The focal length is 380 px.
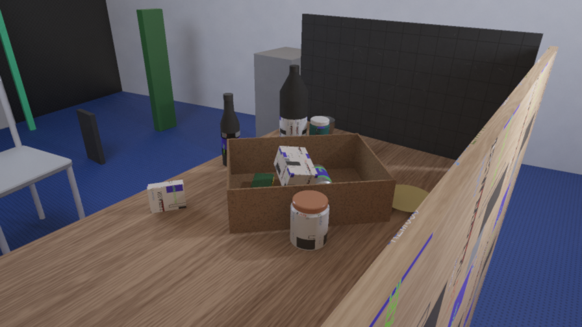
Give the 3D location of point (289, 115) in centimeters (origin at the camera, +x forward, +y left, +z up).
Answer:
(116.8, 0.5, 14.8)

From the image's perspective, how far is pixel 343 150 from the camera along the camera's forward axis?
46.76 inches

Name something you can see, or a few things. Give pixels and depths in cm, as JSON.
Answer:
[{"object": "bottle", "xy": [293, 105], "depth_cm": 115.2}, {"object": "jar", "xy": [309, 220], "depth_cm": 81.2}, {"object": "box", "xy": [294, 166], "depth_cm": 95.9}]

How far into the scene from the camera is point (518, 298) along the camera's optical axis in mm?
1746

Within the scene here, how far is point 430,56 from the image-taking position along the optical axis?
123.5cm

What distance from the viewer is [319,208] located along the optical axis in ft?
2.653

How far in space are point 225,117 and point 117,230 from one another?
0.444m

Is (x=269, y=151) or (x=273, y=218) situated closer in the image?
(x=273, y=218)

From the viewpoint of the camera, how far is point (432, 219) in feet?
0.940

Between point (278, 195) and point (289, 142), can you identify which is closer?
point (278, 195)

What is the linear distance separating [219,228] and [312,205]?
0.840 feet

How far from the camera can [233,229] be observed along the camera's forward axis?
2.964 ft

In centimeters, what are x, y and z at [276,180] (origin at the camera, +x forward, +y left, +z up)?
(114.2, 4.4, -5.0)

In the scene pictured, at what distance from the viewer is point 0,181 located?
1704 mm

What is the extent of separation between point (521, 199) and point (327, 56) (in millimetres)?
1867

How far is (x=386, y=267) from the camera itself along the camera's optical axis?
0.239 metres

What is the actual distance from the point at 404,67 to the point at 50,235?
45.16 inches
